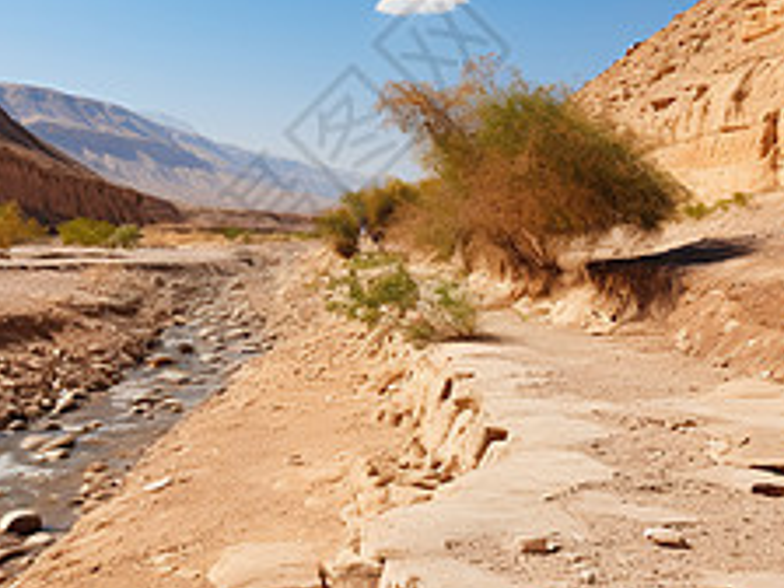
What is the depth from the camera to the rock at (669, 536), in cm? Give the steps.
Edges: (643, 536), (687, 538)
True span parallel to the image plane ≈ 19.2 cm
Span in the image = sqrt((687 - 643)^2 + (538 - 536)^2) = 44 px
Focal length ≈ 850 px
Depth = focal length * true span / span in the image = 850 * 19.2 / 44 = 370.9 cm
